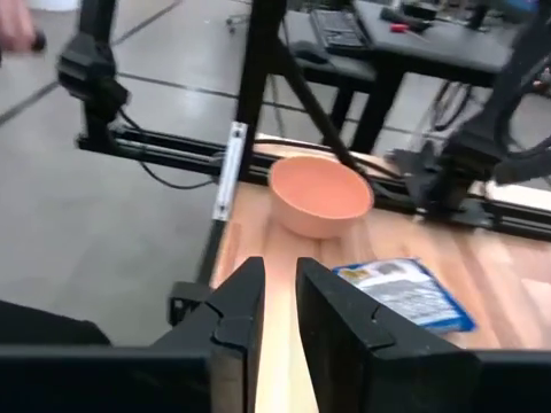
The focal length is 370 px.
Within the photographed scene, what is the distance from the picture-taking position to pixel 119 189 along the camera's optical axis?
1.839m

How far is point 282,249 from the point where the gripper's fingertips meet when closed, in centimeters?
42.7

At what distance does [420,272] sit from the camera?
0.501 m

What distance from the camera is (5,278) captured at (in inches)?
52.44

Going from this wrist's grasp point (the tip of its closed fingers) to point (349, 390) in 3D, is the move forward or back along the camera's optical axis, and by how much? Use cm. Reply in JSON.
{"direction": "back", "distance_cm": 4.1}

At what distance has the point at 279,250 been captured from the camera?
531 mm

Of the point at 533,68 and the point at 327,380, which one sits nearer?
the point at 327,380

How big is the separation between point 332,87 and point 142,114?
1734mm

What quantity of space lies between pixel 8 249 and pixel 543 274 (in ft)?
5.640

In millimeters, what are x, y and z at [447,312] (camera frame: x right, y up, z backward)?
(205, -128, -463)

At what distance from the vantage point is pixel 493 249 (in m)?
0.635

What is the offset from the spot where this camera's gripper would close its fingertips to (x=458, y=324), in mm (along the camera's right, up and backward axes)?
(215, -121, -351)

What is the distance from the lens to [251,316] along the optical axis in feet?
0.227

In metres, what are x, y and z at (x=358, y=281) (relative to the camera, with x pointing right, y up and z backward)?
(0.099, -0.091, -0.460)

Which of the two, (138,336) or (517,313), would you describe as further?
(138,336)

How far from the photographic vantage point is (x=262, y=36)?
0.491 metres

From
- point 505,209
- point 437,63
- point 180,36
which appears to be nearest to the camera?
point 505,209

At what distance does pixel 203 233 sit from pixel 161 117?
114.6 centimetres

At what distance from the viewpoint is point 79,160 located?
196.5 centimetres

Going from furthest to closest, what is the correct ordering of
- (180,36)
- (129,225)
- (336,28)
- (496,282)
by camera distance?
(180,36) → (129,225) → (336,28) → (496,282)

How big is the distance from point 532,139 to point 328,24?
2843 millimetres

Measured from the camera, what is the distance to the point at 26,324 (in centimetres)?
60.8

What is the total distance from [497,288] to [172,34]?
13.234 ft

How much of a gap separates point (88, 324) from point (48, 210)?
1.212 m

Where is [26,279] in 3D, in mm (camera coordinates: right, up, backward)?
(-957, -281, -1352)

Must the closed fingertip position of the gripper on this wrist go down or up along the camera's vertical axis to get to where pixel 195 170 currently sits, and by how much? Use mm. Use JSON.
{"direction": "up", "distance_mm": 82}

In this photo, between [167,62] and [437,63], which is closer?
[437,63]
